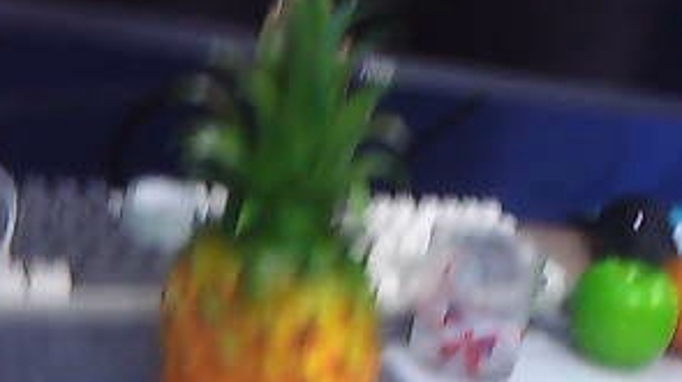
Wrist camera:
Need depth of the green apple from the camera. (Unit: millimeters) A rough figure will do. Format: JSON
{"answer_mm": 744}

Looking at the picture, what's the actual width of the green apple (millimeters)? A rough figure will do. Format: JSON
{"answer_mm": 76}

